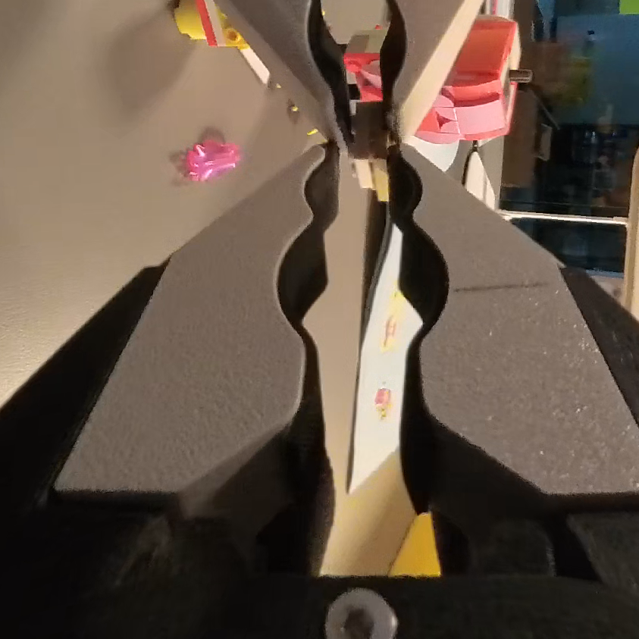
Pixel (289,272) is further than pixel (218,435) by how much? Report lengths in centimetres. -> 2.3 cm
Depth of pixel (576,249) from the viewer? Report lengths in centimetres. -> 448.1 cm
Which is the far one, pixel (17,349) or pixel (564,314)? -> Pixel (17,349)
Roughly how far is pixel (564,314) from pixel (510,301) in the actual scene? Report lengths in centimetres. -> 0.8 cm
